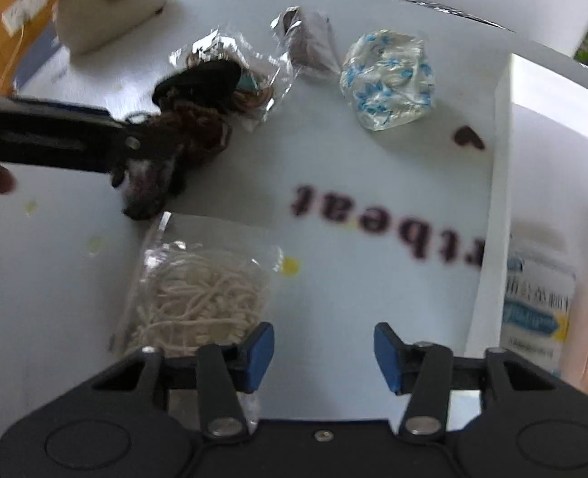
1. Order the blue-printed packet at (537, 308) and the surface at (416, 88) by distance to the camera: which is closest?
Closer: the blue-printed packet at (537, 308)
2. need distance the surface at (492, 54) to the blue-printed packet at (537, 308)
29.8 centimeters
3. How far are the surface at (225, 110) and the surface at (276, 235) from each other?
Straight line: 12.1 centimeters.
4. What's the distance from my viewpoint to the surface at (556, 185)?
The surface at (556, 185) sits about 21.3 centimeters away.
